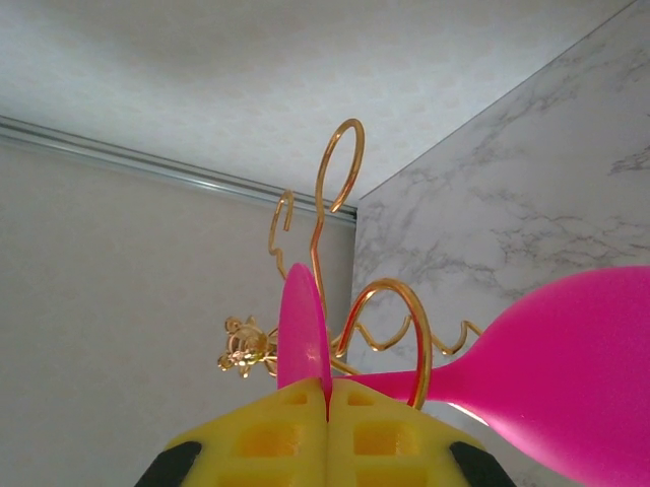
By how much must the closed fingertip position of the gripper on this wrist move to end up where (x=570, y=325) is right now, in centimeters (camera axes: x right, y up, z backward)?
(7.1, 1.3, -2.3)

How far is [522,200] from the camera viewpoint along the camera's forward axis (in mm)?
474

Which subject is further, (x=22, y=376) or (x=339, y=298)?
(x=339, y=298)

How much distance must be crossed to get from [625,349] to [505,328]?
1.23 inches

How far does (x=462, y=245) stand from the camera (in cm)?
55.9

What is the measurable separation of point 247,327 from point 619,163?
377 mm

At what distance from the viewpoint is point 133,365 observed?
72.3 cm

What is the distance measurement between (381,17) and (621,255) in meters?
0.339

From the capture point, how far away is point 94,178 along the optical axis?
2.548 feet

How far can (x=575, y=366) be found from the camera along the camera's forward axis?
11.1cm

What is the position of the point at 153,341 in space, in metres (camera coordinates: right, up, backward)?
(-0.321, -0.178, -0.748)

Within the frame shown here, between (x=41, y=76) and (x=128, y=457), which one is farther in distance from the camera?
(x=128, y=457)

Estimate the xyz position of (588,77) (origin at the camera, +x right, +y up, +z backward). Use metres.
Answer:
(0.282, 0.181, -0.422)

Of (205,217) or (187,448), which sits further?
(205,217)

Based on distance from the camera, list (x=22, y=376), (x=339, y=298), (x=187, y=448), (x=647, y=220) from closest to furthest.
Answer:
(x=187, y=448) → (x=647, y=220) → (x=22, y=376) → (x=339, y=298)

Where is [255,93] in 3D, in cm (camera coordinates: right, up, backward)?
(-10.1, 22.3, -57.9)

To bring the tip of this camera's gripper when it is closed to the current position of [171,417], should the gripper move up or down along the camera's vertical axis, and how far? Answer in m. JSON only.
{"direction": "down", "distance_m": 0.277}

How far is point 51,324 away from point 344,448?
2.598 feet

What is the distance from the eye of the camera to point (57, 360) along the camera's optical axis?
67.7 centimetres

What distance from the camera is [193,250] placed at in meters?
0.822

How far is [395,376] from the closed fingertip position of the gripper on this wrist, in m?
0.036

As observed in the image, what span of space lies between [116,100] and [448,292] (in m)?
0.589

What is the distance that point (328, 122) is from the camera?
0.634 m

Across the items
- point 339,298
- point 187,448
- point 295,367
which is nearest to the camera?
point 187,448

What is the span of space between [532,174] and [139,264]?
2.252ft

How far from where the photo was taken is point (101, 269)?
0.740 metres

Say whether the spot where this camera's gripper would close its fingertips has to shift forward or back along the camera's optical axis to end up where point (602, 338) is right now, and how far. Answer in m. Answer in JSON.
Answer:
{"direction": "forward", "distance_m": 0.017}
